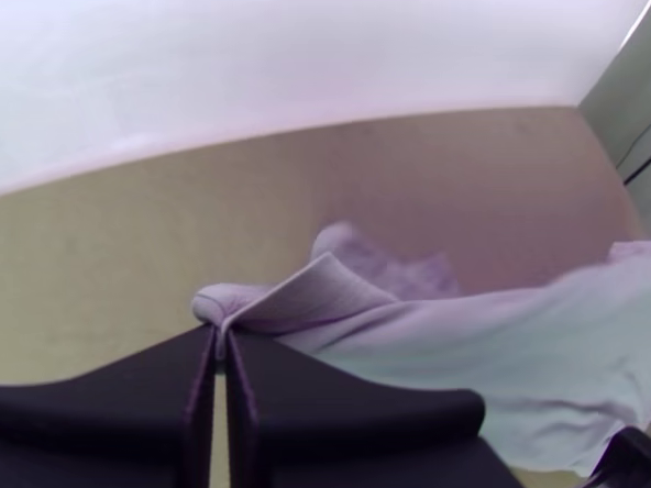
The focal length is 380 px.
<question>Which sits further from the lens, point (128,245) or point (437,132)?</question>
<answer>point (437,132)</answer>
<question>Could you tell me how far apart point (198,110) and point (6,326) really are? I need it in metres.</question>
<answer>0.241m</answer>
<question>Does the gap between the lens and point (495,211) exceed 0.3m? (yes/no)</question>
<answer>yes</answer>
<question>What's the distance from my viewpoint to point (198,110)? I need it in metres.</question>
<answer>0.303m</answer>
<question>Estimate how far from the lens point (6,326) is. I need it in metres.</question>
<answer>0.199m</answer>
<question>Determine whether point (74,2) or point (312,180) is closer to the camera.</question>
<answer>point (74,2)</answer>
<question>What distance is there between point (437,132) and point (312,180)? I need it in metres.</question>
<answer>0.182m</answer>
